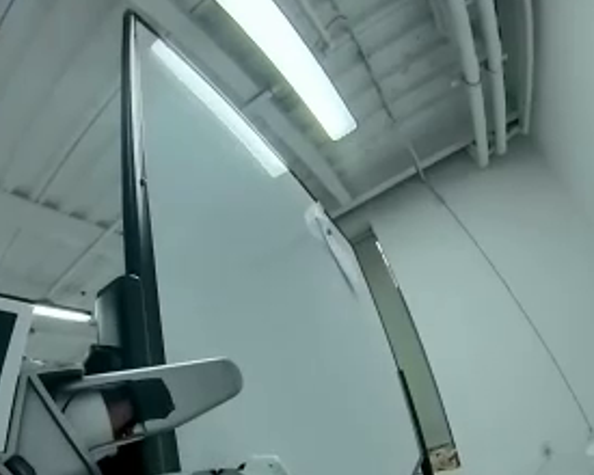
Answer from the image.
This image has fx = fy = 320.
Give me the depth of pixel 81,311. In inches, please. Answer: I'd estimate 103.1 in.
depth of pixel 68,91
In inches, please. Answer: About 55.8 in from the camera.
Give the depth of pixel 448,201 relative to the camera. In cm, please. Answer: Around 256.4 cm.
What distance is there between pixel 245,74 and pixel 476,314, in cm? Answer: 205.5 cm
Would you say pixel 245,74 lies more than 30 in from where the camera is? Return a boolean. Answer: True
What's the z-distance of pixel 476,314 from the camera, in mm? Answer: Around 2174 mm.
